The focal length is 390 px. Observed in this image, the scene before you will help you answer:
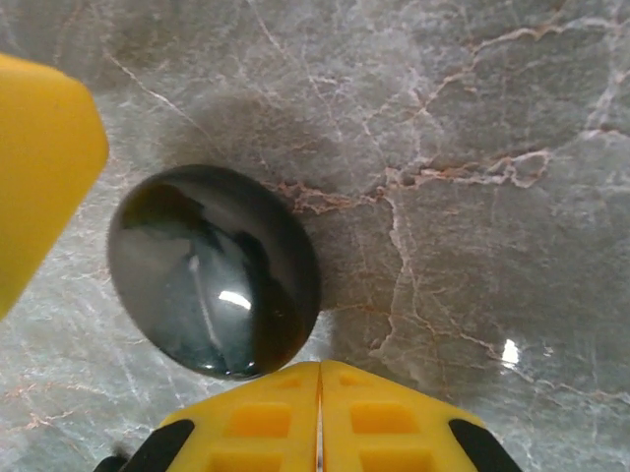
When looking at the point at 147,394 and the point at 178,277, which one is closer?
the point at 178,277

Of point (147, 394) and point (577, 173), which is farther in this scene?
point (147, 394)

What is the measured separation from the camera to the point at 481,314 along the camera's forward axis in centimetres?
7.7

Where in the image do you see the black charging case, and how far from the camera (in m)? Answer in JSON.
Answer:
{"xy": [213, 270], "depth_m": 0.072}

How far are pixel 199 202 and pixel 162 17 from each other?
4.0cm

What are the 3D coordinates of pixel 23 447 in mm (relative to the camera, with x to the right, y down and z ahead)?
(-157, 114, 203)

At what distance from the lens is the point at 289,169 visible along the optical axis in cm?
8.0

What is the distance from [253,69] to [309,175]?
0.023 m

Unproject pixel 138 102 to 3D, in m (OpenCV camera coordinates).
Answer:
(-0.042, -0.030, 0.088)

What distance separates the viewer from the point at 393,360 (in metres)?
0.089

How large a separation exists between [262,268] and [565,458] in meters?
0.077

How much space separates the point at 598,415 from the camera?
2.97 inches

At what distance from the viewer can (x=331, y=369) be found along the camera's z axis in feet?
0.270

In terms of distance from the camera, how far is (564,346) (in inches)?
2.86

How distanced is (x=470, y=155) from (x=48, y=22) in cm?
9.9

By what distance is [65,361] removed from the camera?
0.490ft

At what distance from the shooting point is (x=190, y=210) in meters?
0.072

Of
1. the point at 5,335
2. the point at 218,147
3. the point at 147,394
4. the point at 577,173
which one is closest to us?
the point at 577,173
